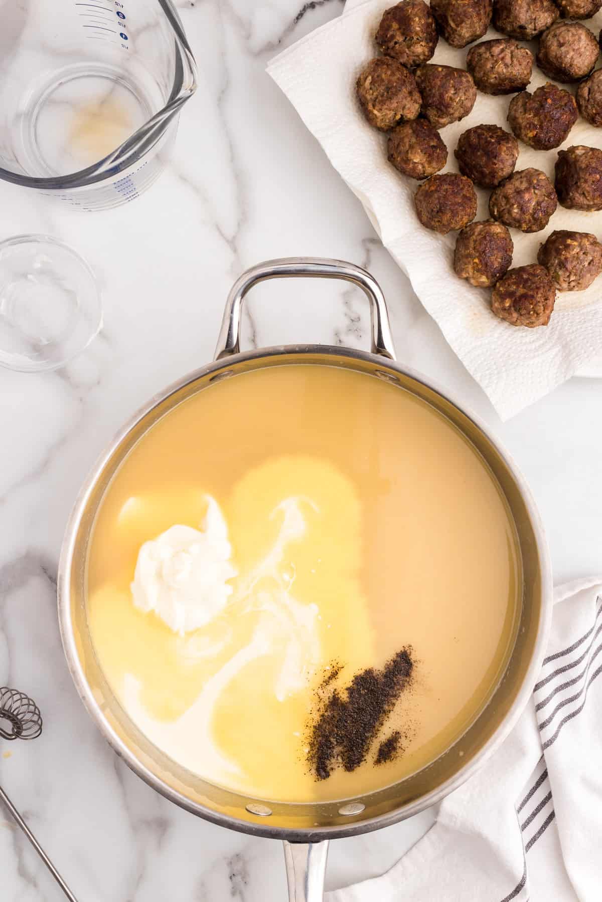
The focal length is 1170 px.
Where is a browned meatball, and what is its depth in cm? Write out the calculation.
Pixel: (387, 93)
Edge pixels: (377, 57), (396, 124)
Size in pixels = √((396 − 377)² + (124 − 57)²) = 70 px
Physical size ≈ 4.3 cm
Distance = focal length × physical size ÷ size in pixels = 1170 × 4.3 ÷ 70 = 71.9 cm
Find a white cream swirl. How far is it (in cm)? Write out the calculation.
Pixel: (185, 573)
Edge pixels: (161, 618), (219, 508)
Size in pixels = √((219 − 161)² + (618 − 508)²) = 124 px
Physical size ≈ 7.3 cm
Distance = focal length × physical size ÷ size in pixels = 1170 × 7.3 ÷ 124 = 68.9 cm
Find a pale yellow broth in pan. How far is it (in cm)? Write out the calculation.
Pixel: (308, 574)
Edge pixels: (145, 732), (456, 429)
Size in pixels = √((456 − 145)² + (732 − 429)²) = 434 px
Physical size ≈ 26.1 cm
Distance = focal length × physical size ÷ size in pixels = 1170 × 26.1 ÷ 434 = 70.4 cm
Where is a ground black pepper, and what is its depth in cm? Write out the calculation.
Pixel: (355, 716)
Edge pixels: (312, 771), (411, 649)
Size in pixels = √((411 − 312)² + (771 − 649)²) = 157 px
Physical size ≈ 9.4 cm
Distance = focal length × physical size ÷ size in pixels = 1170 × 9.4 ÷ 157 = 70.1 cm
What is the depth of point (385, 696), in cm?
70.1
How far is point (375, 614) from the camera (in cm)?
70.0
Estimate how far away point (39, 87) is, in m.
0.75
